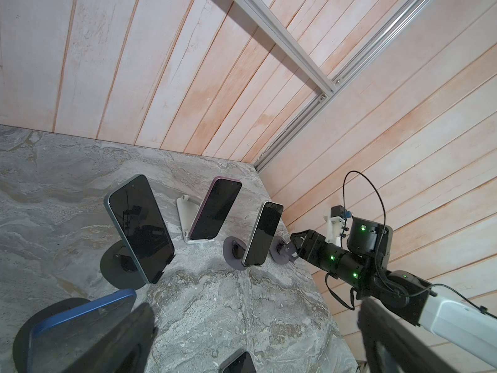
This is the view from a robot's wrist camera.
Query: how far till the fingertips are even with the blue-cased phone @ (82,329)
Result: 2.0 in
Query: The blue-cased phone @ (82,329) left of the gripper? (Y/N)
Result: Y
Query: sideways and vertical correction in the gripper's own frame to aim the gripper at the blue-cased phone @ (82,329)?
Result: left: 5.8 in; down: 3.5 in
